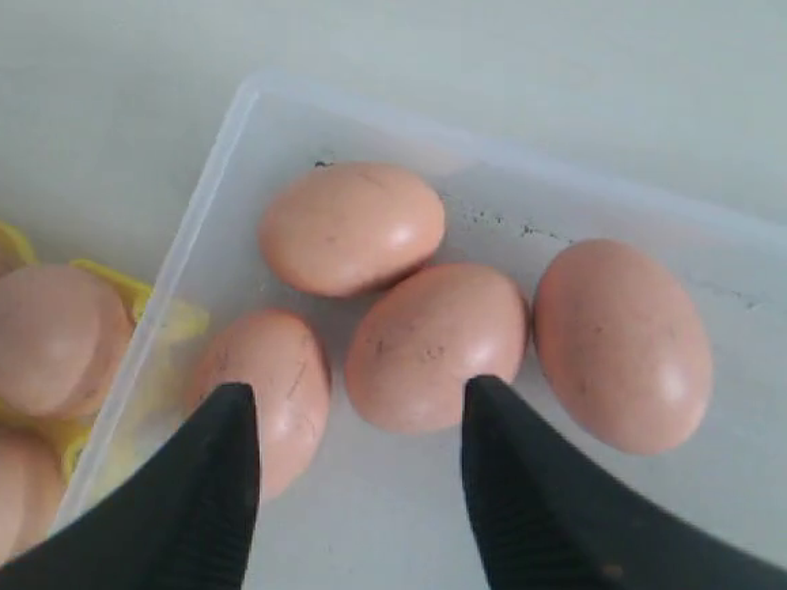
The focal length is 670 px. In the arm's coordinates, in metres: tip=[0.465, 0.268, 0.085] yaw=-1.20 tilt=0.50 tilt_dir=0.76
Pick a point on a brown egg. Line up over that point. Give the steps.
Brown egg: at (450, 324)
Going straight down, the gripper lands at: (397, 390)
Gap right in the picture ≈ 0.014 m
Gap up in the picture ≈ 0.018 m
Picture right, in the arm's axes = (cos(yaw), sin(yaw)) = (cos(-1.20), sin(-1.20)) = (0.362, -0.932)
Picture up, in the arm's axes = (-sin(yaw), cos(yaw)) = (0.932, 0.362)
Move = gap right × picture right + gap up × picture up = 0.014 × (0.362, -0.932) + 0.018 × (0.932, 0.362) = (0.022, -0.007) m
Goal = tip + move = (0.465, 0.268) + (0.022, -0.007) = (0.487, 0.261) m
Distance to move = √(0.022² + (-0.007)²) = 0.023 m
Lined up before the move (within 0.02 m)? 0.023 ≥ 0.02, so no
